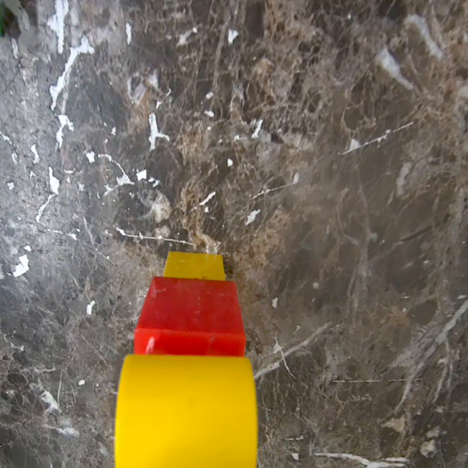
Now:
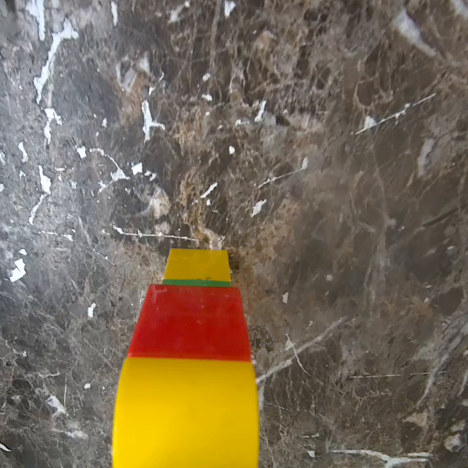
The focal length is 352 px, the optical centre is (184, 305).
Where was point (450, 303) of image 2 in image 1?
[425, 313]
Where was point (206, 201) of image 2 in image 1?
[205, 208]
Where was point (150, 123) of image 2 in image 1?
[156, 133]
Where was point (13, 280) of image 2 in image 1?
[16, 275]
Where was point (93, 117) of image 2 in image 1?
[103, 126]
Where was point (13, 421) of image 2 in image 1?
[6, 416]
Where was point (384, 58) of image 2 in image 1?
[368, 89]
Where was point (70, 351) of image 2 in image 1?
[67, 347]
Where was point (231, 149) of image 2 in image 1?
[230, 162]
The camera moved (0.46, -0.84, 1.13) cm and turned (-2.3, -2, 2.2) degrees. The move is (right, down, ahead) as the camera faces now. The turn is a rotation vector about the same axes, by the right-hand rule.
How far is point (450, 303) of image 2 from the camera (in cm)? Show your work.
Match in image 1: (425, 313)
Lens distortion: small
Corrected for the turn = (425, 313) rotated by (2.3, 2, -2.2) degrees = (443, 289)
Shift in y = 289 − 303 = -14 px
Pixels from centre = 289 − 305 = -16 px
Depth = (focal length × move down − pixels from centre × move ahead) / shift = (352 × (-0.84) − (-16) × 1.13) / (-14) = (-295.68 − (-18.08)) / (-14) = -277.6 / (-14) = 19.8 cm
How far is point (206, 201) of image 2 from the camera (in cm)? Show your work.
Match in image 1: (205, 208)
Lens distortion: small, but non-square pixels can throw off triangulation
Depth ≈ 18.4 cm
